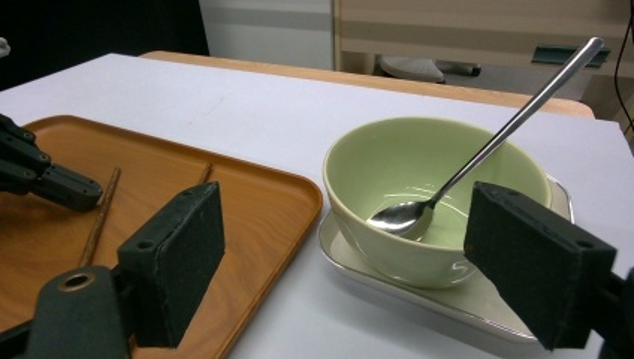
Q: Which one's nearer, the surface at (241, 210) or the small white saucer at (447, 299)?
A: the small white saucer at (447, 299)
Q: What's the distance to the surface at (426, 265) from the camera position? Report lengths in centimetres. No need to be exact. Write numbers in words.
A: fifteen centimetres
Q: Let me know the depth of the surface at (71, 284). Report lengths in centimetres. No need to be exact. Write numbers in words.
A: six centimetres
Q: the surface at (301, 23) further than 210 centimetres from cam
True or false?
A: false
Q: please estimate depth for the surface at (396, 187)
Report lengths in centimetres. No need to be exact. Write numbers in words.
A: twenty-four centimetres
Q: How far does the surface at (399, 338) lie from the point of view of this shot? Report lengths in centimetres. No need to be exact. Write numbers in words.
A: seventeen centimetres
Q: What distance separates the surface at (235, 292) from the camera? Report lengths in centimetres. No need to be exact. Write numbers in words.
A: twenty centimetres
